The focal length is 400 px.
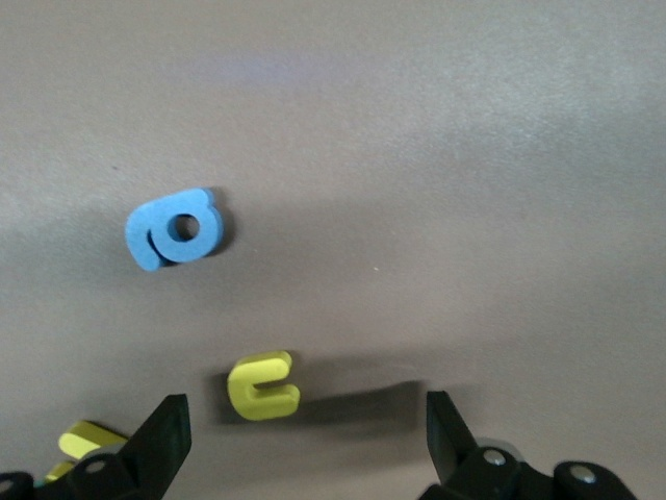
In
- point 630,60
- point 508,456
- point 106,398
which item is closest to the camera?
point 508,456

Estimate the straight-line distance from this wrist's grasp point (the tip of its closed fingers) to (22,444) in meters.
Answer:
0.119

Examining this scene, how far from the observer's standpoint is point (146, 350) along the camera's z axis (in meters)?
0.155

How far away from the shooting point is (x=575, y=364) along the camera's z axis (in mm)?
152

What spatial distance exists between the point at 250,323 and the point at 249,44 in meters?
0.099

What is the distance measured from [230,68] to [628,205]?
0.148 meters

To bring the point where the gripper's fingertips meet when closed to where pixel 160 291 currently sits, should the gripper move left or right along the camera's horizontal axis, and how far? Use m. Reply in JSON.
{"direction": "left", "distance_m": 0.055}

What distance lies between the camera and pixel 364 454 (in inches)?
6.33

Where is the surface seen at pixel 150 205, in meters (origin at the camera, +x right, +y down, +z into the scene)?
(-0.063, -0.016, 0.137)

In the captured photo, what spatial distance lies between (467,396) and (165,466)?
110 mm

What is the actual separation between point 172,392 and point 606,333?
0.168 m

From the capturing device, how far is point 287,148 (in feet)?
0.463

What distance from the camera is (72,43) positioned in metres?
0.136

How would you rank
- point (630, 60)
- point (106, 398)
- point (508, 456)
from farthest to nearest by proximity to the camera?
point (106, 398) → point (630, 60) → point (508, 456)

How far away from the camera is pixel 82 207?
14.6cm

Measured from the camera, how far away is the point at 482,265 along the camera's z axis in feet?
0.481

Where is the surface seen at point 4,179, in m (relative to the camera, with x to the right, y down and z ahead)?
(-0.120, -0.026, 0.145)

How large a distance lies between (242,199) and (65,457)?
132 millimetres

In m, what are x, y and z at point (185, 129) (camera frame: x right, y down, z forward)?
(-0.052, -0.043, 0.141)

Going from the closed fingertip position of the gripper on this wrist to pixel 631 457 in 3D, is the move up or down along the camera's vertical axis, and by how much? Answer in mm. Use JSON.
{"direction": "down", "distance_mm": 22}

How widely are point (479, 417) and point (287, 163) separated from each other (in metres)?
0.122

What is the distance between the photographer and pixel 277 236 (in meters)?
0.147

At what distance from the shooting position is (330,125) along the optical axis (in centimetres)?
14.0

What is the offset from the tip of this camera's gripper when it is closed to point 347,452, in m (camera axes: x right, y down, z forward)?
(0.015, 0.021, -0.003)

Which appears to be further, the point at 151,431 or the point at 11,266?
the point at 11,266

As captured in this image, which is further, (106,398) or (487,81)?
(106,398)
